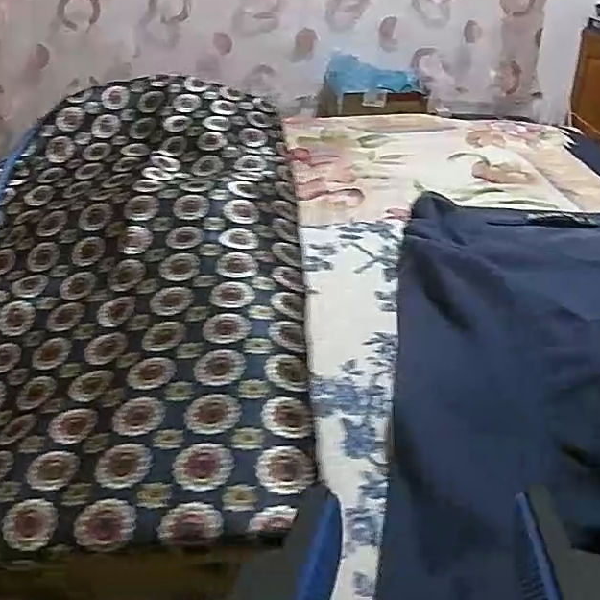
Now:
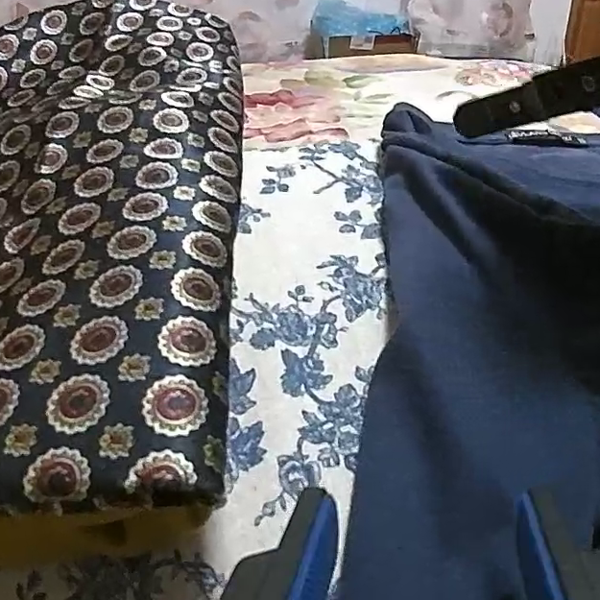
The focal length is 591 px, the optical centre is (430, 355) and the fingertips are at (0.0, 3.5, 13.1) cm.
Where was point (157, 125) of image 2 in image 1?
[230, 215]
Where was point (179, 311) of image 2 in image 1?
[276, 391]
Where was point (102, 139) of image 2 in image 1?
[180, 225]
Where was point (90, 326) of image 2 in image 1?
[202, 402]
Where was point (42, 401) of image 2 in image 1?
[169, 464]
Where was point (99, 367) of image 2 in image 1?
[217, 437]
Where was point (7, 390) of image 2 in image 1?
[137, 453]
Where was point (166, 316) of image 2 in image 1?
[267, 396]
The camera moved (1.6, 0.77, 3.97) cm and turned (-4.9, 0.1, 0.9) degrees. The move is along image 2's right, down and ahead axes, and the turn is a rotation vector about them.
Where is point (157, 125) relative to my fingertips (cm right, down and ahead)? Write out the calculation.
Match in image 1: (230, 215)
Lens distortion: too large to triangulate
Estimated depth ≈ 19.7 cm
Right of the camera ≈ -10.5 cm
Down from the camera ≈ -8.8 cm
From the fingertips = (right, down, depth) - fingertips = (-10.5, -8.8, 19.7) - (0.0, 3.5, 13.1) = (-10.5, -12.3, 6.6) cm
Between the fingers? no
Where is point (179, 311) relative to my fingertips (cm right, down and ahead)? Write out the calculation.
Match in image 1: (276, 391)
Lens distortion: too large to triangulate
Estimated depth ≈ 13.9 cm
Right of the camera ≈ -6.3 cm
Down from the camera ≈ -1.1 cm
From the fingertips = (right, down, depth) - fingertips = (-6.3, -1.1, 13.9) - (0.0, 3.5, 13.1) = (-6.3, -4.6, 0.8) cm
Between the fingers? no
